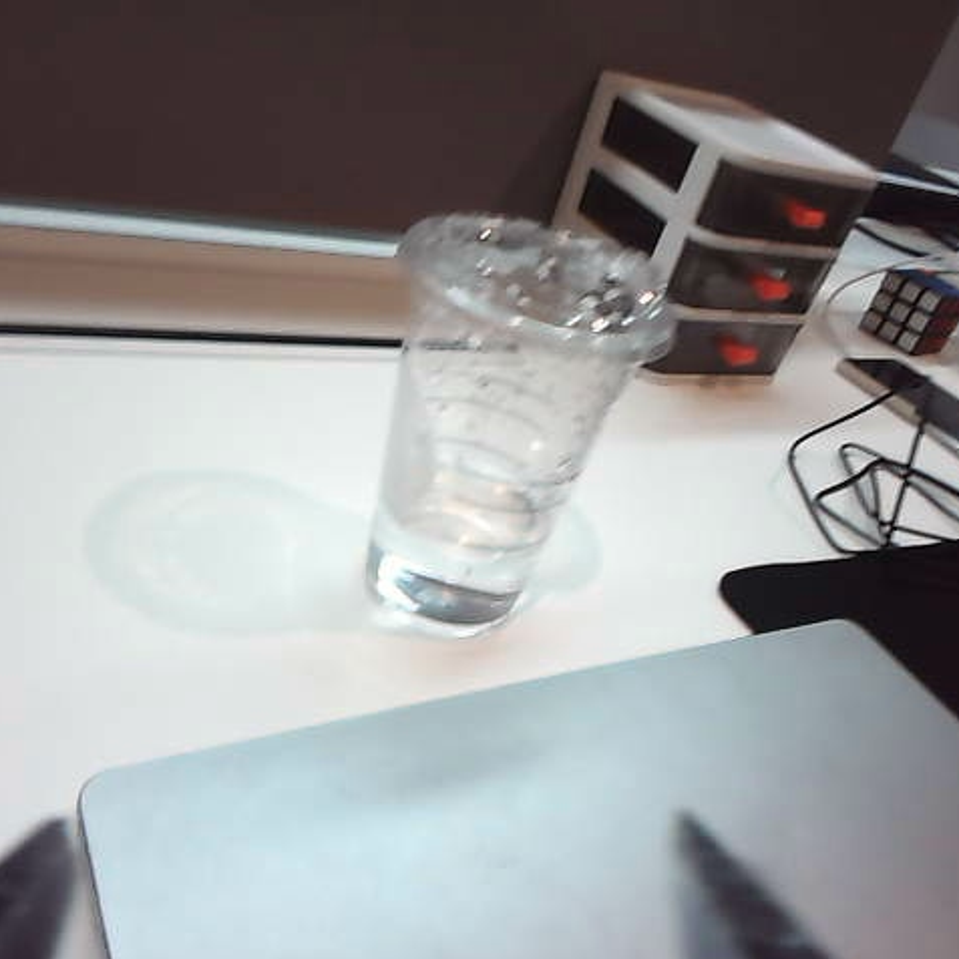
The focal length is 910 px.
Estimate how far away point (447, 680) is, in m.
0.34
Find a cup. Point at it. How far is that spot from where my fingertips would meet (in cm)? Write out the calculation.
Where the fingertips would meet: pixel (370, 850), depth ≈ 9.5 cm
Cup: pixel (533, 326), depth ≈ 27.3 cm
Ahead = object depth - fingertip depth = 27.3 - 9.5 = 17.8 cm
Right of the fingertips ≈ 3.2 cm
Down from the fingertips ≈ -8.5 cm
Distance = √(ahead² + right² + down²) = √(17.8² + 3.2² + (-8.5)²) = 20.0 cm
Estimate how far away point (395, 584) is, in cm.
35.4
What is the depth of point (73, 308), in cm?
49.4
